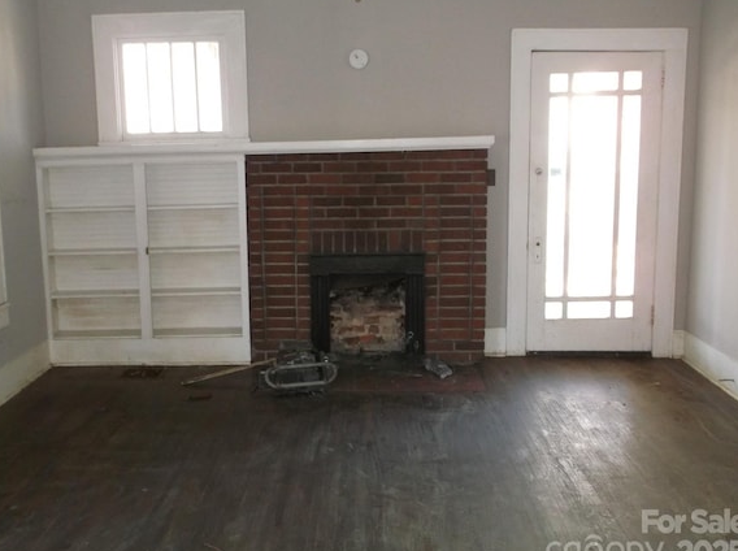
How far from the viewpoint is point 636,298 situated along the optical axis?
522cm

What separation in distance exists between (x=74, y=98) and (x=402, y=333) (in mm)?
2804

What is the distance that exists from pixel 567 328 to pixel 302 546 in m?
3.00

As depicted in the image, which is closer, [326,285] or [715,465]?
[715,465]

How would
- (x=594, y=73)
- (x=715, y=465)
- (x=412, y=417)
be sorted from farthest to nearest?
(x=594, y=73) → (x=412, y=417) → (x=715, y=465)

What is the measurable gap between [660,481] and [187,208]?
3.39 meters

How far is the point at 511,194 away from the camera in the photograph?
202 inches

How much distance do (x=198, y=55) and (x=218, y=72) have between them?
0.59ft

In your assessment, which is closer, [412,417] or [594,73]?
[412,417]

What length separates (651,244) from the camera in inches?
204

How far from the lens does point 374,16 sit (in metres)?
4.97

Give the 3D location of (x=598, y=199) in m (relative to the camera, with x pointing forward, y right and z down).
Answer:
(5.12, 1.59, -0.53)

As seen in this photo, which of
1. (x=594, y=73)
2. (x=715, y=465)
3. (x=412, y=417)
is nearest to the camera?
(x=715, y=465)

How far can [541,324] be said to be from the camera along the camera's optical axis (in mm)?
5262

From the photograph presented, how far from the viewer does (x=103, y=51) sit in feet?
16.4

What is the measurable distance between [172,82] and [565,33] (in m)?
2.69

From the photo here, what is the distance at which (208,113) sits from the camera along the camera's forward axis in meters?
5.08

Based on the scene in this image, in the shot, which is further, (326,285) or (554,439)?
(326,285)

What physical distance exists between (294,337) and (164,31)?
2262mm

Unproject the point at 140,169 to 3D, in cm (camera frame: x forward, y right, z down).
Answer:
(498, -155, -72)

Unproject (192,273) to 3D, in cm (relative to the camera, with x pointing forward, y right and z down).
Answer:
(523, -126, -1)

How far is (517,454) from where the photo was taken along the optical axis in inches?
145

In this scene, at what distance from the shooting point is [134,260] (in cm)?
516
